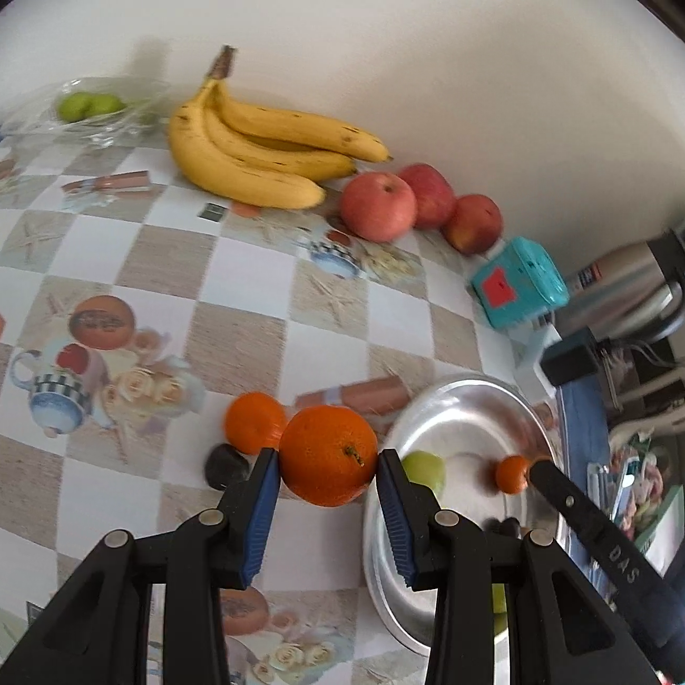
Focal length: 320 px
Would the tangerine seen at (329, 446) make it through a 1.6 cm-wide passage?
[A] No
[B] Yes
A
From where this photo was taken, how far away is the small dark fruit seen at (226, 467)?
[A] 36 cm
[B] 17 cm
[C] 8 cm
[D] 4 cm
B
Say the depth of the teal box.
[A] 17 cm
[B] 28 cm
B
